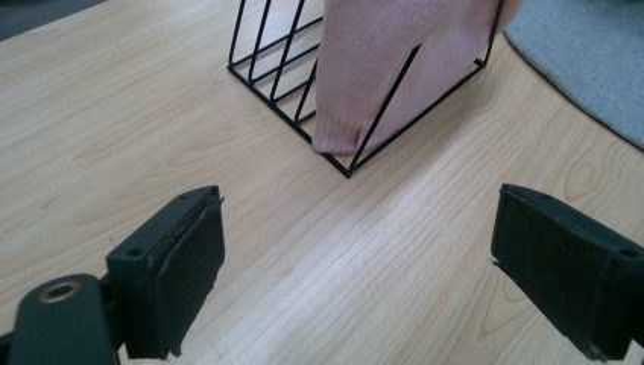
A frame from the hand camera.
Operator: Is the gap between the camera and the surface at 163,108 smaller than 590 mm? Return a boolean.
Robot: True
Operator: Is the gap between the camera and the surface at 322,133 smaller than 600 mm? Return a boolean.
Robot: True
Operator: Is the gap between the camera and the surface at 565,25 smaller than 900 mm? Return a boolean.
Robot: True
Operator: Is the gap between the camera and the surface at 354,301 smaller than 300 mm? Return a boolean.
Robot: True
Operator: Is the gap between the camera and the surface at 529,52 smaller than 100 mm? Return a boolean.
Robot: False
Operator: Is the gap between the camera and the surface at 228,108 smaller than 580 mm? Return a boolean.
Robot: True
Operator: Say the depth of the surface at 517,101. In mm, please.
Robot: 297 mm.
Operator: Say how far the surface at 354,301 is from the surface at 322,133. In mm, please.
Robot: 119 mm or so.
